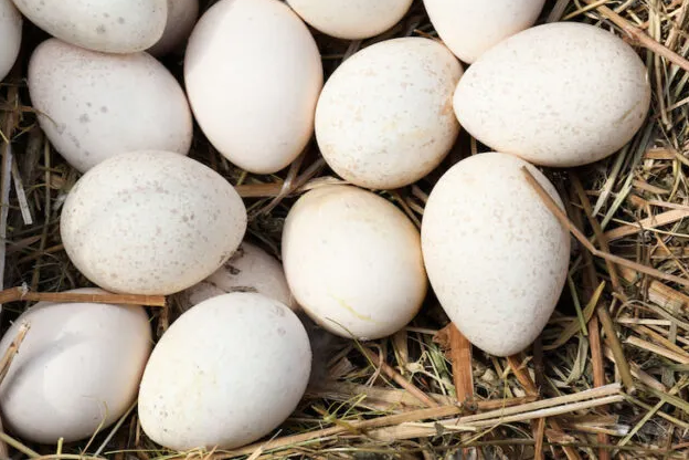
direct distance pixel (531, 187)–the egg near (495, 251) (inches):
1
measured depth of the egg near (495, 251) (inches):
18
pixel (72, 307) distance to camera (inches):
19
